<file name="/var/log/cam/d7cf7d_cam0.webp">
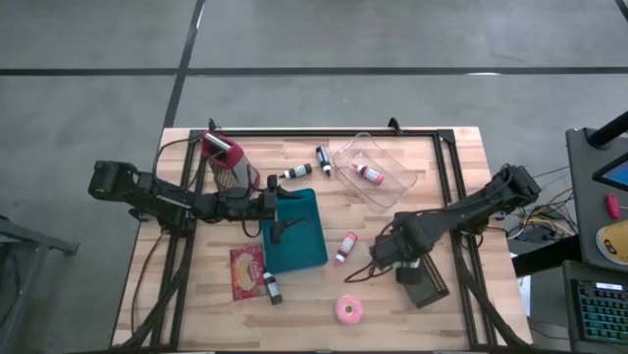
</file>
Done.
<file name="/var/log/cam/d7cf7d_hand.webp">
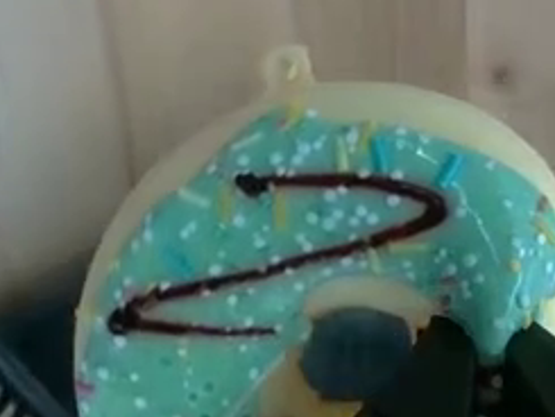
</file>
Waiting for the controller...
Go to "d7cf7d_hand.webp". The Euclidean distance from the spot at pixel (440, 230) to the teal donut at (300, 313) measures 0.022 metres.
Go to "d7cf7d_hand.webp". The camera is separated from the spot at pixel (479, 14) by 0.184 metres.
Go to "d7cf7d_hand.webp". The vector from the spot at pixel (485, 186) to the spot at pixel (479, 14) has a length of 0.108 metres.
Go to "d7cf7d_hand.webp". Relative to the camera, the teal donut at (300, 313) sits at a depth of 0.098 metres.
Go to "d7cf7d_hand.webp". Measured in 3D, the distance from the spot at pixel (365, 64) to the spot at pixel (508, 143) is 0.105 metres.
